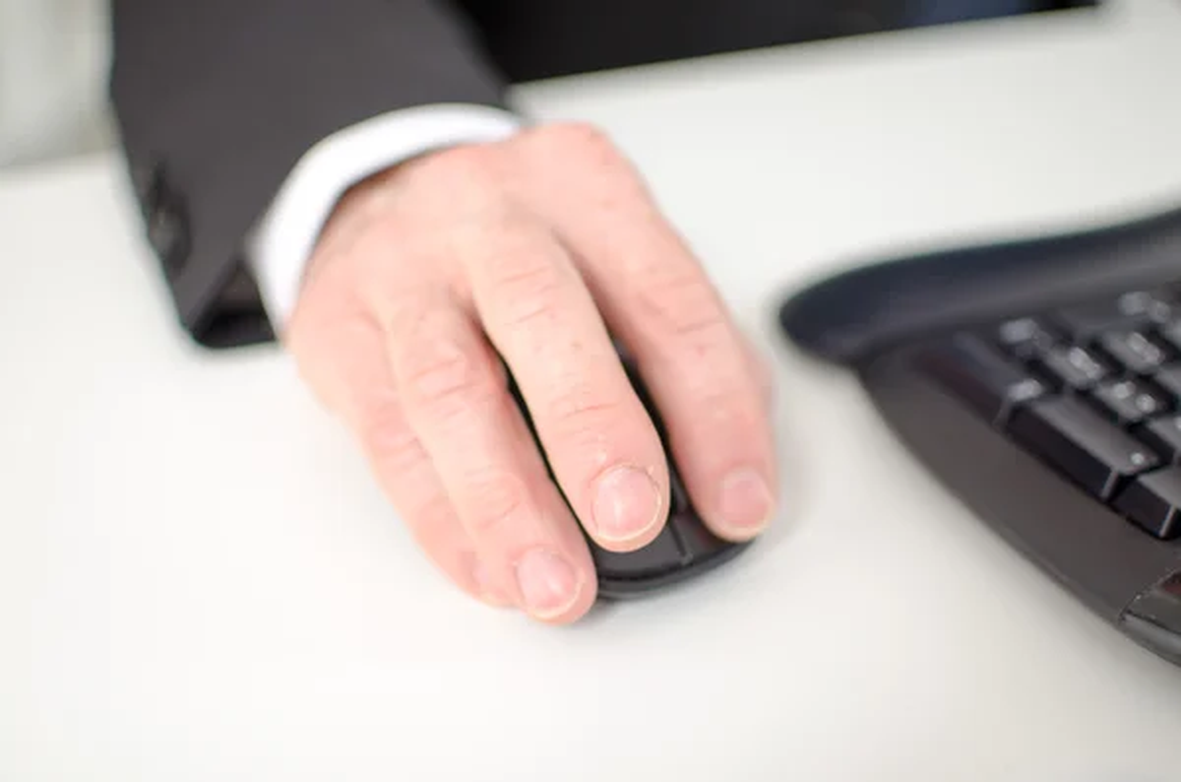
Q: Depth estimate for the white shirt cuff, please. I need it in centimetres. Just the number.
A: 43.1
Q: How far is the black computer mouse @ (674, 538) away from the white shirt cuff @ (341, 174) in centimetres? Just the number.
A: 14.8
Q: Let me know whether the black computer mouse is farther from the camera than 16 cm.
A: Yes.
